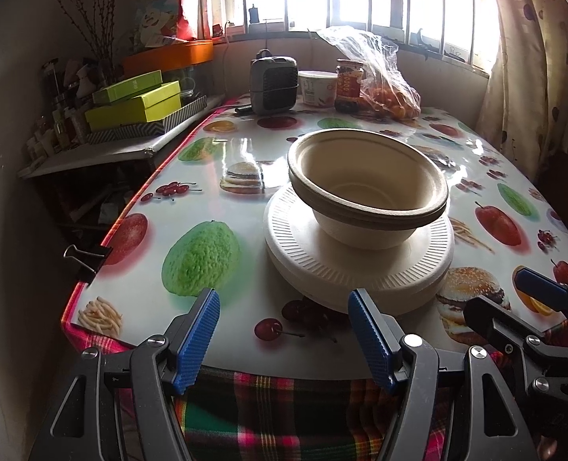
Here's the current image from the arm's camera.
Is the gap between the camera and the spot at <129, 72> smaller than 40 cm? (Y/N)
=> N
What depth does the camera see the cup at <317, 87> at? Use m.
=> About 0.528 m.
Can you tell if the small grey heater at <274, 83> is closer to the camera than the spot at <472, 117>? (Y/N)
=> Y
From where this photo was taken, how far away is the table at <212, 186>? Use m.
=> Around 0.296 m.
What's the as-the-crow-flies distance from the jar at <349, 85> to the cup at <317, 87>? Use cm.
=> Roughly 8.3 cm.
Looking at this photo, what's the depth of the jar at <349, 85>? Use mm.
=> It's 485 mm away.
